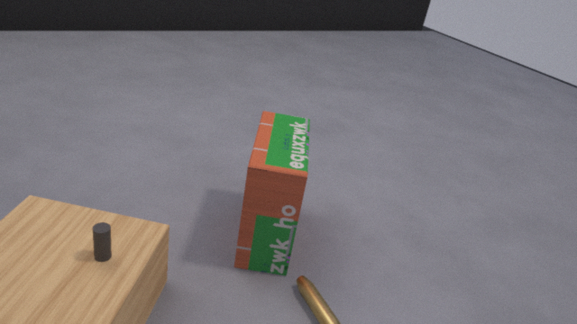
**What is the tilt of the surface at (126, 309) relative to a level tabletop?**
90 degrees

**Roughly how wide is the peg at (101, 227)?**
7 millimeters

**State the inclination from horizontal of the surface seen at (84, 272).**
0 degrees

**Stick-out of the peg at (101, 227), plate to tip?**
16 millimeters

